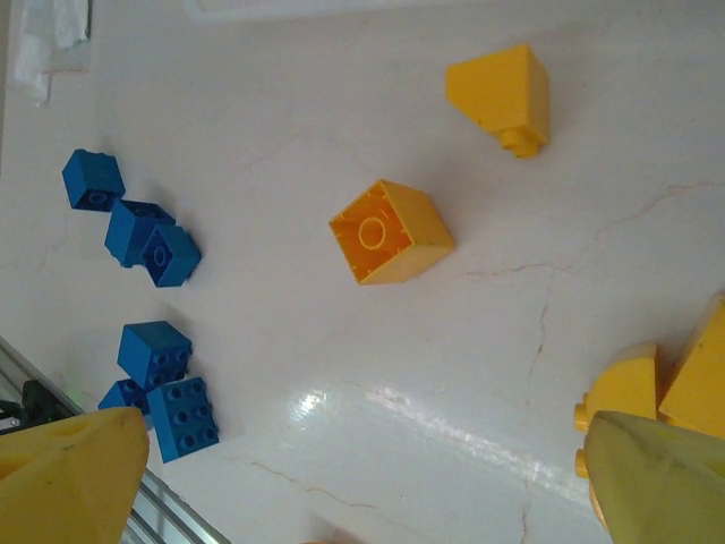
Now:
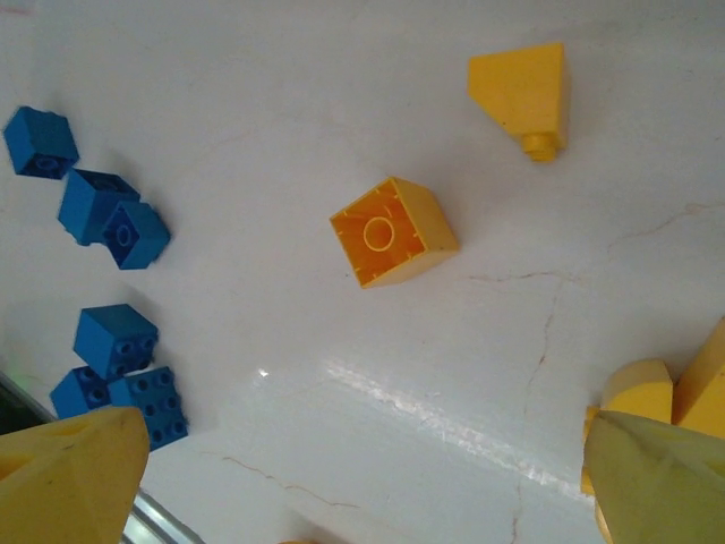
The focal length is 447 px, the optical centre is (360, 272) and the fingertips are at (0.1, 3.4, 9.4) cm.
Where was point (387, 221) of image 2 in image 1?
[379, 221]
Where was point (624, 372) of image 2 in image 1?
[620, 357]
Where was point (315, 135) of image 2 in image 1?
[323, 152]
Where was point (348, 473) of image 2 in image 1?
[364, 473]
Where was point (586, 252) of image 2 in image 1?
[575, 241]
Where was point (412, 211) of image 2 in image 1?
[400, 209]
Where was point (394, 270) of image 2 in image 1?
[386, 265]
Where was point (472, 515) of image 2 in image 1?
[483, 511]
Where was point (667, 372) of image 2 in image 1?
[661, 353]
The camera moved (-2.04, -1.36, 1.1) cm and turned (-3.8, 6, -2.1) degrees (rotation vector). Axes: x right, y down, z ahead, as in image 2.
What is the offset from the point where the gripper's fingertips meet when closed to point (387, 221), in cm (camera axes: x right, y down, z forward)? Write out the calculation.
In image 1: (379, 221)
Lens distortion: small
With the camera's turn undone = (379, 221) rotated by (3.8, -6, 2.1) degrees = (335, 190)
Parallax in x = 335 - 387 = -52 px
Pixels from centre = 335 - 360 = -25 px
Depth = (focal length * move right - pixels from centre * move ahead) / parallax = (447 * (-2.04) - (-25) * 1.1) / (-52) = (-911.88 - (-27.5)) / (-52) = -884.38 / (-52) = 17.0 cm
Right of the camera = (x - centre x) * depth / focal length = (387 - 360) * 17.0 / 447 = 1.0 cm
Down from the camera = (y - centre y) * depth / focal length = (221 - 272) * 17.0 / 447 = -1.9 cm
Offset = (right, down, depth) - fingertips = (1.0, -1.9, 17.0) - (0.1, 3.4, 9.4) = (0.9, -5.3, 7.6) cm
Between the fingers? no
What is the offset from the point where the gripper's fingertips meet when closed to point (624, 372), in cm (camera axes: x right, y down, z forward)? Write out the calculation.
In image 1: (620, 357)
Lens distortion: small
With the camera's turn undone = (620, 357) rotated by (3.8, -6, 2.1) degrees = (556, 331)
Parallax in x = 556 - 624 = -68 px
Pixels from centre = 556 - 360 = 196 px
Depth = (focal length * move right - pixels from centre * move ahead) / parallax = (447 * (-2.04) - 196 * 1.1) / (-68) = (-911.88 - 215.6) / (-68) = -1127.48 / (-68) = 16.6 cm
Right of the camera = (x - centre x) * depth / focal length = (624 - 360) * 16.6 / 447 = 9.8 cm
Down from the camera = (y - centre y) * depth / focal length = (372 - 272) * 16.6 / 447 = 3.7 cm
Offset = (right, down, depth) - fingertips = (9.8, 3.7, 16.6) - (0.1, 3.4, 9.4) = (9.7, 0.3, 7.2) cm
Between the fingers? no
